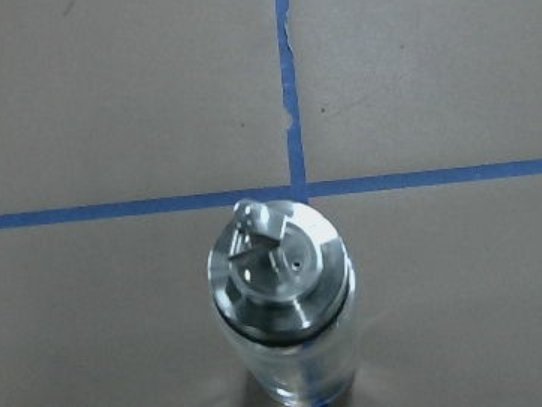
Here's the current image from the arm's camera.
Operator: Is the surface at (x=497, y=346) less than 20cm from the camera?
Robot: No.
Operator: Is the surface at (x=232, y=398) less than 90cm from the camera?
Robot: Yes.
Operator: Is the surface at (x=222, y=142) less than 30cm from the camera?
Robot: No.
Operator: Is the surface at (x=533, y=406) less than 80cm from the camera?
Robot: Yes.
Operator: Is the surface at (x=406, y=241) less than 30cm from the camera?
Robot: No.
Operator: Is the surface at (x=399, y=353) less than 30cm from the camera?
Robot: No.
